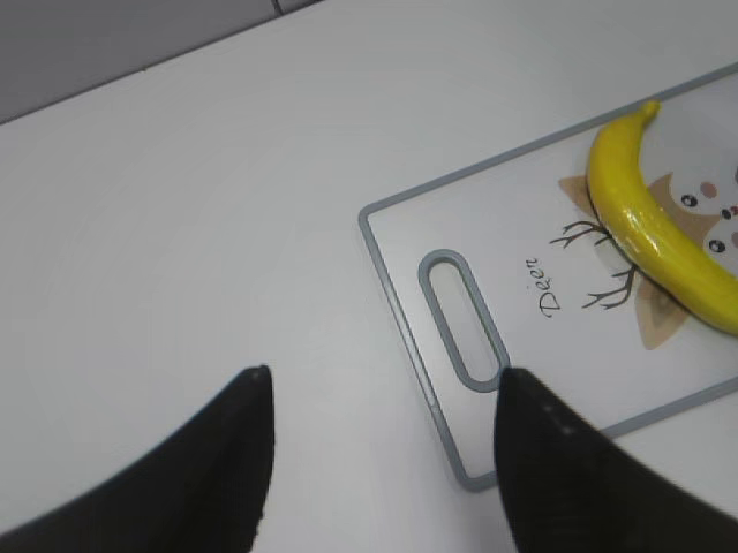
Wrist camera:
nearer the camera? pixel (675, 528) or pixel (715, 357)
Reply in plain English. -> It looks like pixel (675, 528) is nearer.
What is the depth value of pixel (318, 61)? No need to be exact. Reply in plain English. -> I'd say 0.51m.
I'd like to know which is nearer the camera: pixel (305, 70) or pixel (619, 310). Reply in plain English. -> The closer one is pixel (619, 310).
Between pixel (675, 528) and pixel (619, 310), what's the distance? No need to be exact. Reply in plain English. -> roughly 0.38m
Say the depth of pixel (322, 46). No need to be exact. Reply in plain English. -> 0.51m.
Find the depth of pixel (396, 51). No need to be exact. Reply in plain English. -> The depth is 0.50m.
